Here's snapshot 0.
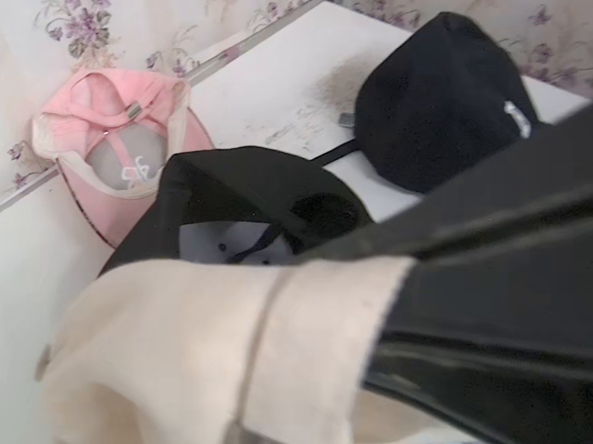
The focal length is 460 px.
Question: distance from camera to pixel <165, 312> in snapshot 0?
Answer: 9.3 centimetres

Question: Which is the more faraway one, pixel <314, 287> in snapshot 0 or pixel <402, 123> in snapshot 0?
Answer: Pixel <402, 123> in snapshot 0

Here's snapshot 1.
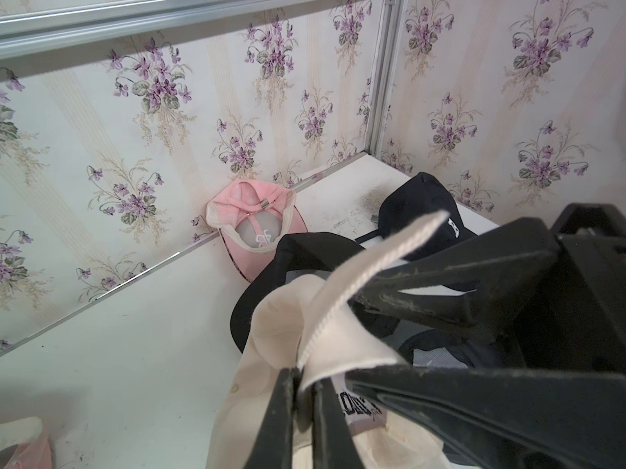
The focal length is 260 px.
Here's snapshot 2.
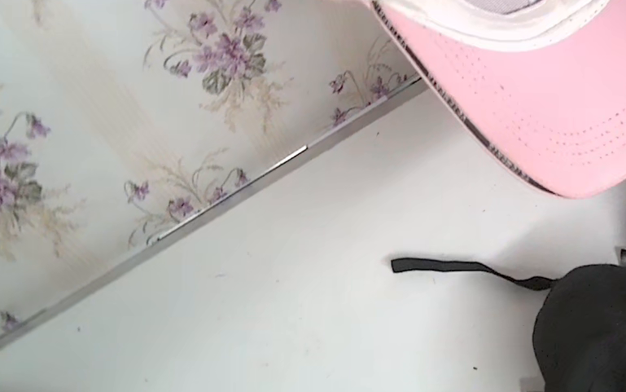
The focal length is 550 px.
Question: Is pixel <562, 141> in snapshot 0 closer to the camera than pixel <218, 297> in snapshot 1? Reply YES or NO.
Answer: YES

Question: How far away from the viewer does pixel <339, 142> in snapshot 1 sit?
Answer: 79.1 centimetres

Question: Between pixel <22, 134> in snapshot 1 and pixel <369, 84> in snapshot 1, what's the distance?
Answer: 72.8 centimetres

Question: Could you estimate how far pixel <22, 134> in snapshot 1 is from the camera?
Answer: 34.6 centimetres

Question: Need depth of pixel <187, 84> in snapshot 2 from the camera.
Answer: 53.4 centimetres

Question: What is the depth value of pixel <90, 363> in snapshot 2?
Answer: 54.6 centimetres

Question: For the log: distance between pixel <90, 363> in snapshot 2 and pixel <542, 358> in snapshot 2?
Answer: 38.8 centimetres

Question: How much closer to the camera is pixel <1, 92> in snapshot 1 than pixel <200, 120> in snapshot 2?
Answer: 24.7 centimetres

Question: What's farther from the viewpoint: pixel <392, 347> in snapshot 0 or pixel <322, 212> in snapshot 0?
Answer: Pixel <322, 212> in snapshot 0

